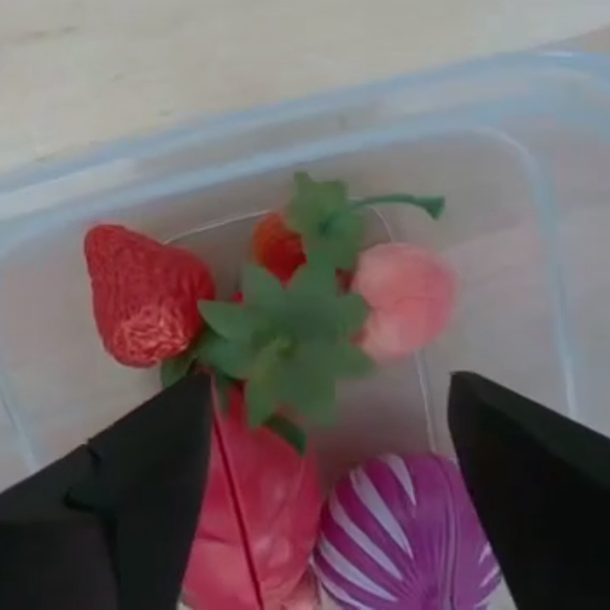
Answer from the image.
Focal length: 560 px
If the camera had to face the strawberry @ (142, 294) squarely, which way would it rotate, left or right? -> Left.
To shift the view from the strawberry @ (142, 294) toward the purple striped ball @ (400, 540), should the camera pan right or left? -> Right.
